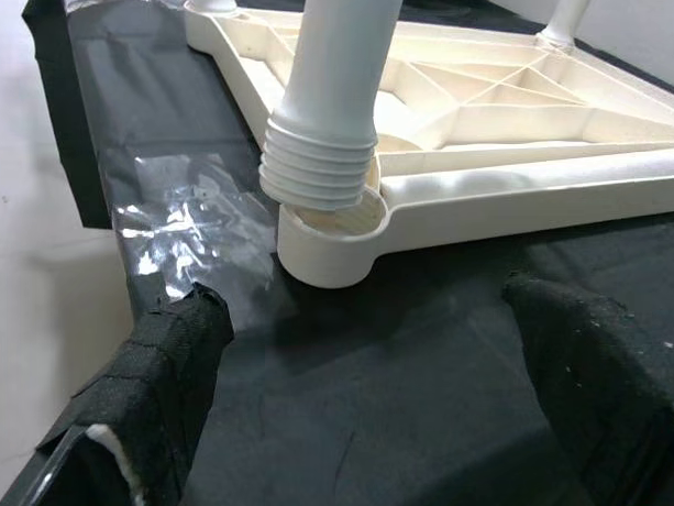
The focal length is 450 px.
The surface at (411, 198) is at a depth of 24.6 centimetres.
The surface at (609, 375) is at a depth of 6.9 centimetres.
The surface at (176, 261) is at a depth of 24.0 centimetres.
